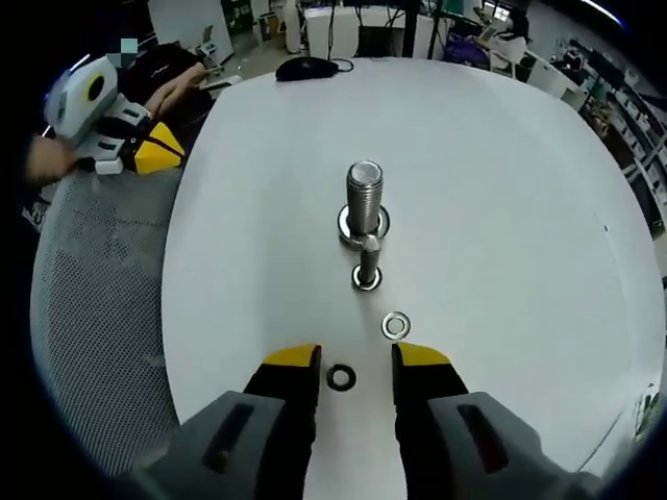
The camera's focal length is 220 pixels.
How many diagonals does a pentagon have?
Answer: A pentagon has five diagonals.
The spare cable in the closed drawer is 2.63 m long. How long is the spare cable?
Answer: 2.63 m
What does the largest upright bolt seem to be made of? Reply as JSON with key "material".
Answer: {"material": "metal"}
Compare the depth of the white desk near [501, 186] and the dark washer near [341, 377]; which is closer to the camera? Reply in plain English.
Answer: The dark washer is closest.
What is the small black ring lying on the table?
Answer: A dark washer
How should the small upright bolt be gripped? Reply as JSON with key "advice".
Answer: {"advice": "Close the fingers gently around its shaft and lift straight up, without bumping the bolt behind it."}
